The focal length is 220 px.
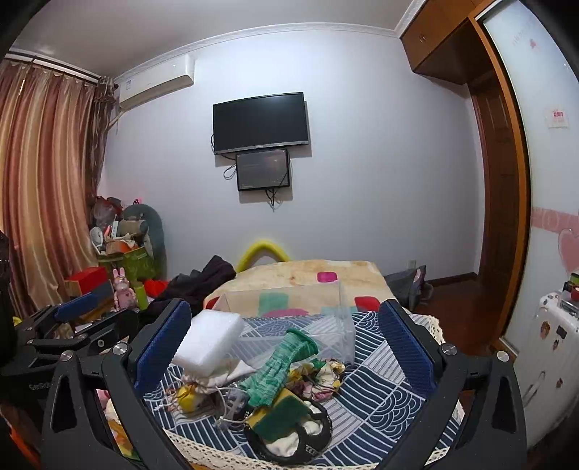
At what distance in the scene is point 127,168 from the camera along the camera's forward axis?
1.72m

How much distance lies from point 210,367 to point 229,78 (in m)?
2.03

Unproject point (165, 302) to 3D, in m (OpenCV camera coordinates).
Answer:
(-0.496, 0.260, 0.829)

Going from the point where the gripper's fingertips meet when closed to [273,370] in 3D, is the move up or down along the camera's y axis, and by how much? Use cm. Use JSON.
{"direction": "down", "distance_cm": 11.7}

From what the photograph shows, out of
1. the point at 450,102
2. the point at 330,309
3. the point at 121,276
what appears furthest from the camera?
the point at 450,102

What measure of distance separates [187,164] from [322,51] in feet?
5.06

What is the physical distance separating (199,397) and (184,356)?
7.1 cm

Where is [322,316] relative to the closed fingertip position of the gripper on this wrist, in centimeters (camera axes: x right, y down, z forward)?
(8.2, 12.5, 32.5)

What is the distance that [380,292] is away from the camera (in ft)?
2.57

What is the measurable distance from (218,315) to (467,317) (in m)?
1.84

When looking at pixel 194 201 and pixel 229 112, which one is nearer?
pixel 229 112

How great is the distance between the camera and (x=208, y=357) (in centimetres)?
24.8

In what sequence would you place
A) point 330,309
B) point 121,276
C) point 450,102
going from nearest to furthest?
point 330,309 < point 121,276 < point 450,102

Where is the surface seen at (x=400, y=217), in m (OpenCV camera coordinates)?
(0.966, -0.191, 1.675)

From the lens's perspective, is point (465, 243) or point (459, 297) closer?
point (459, 297)

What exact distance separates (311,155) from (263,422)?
66.28 inches

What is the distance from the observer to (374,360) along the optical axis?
0.30m

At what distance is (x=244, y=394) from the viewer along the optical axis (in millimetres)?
245

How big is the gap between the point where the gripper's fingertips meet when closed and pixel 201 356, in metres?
0.19

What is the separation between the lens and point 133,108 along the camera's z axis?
159.0cm

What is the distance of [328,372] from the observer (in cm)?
27.7

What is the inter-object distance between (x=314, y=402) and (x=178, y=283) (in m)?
1.02

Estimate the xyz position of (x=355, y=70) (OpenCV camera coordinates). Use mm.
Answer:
(608, -1440, 1422)

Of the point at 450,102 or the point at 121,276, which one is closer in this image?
the point at 121,276

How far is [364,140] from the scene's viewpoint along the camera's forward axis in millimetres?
1562

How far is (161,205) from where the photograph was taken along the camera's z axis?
1776 mm

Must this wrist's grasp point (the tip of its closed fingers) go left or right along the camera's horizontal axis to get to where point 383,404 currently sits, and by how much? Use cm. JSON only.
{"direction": "right", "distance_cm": 13.4}
